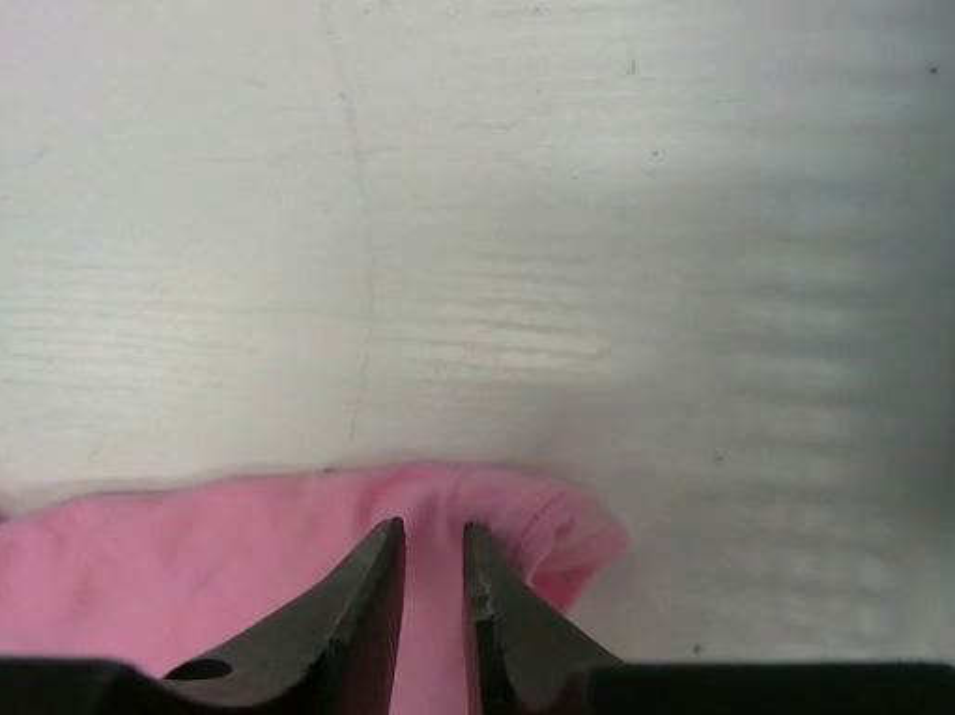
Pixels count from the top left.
Question: What depth would a depth sensor at the camera report for the pink cloth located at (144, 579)?
(A) 5.1 inches
(B) 15.6 inches
(C) 7.5 inches
(D) 10.8 inches
Answer: C

Question: For alignment with the pink cloth, would you move the gripper left or right?
(A) right
(B) left
Answer: B

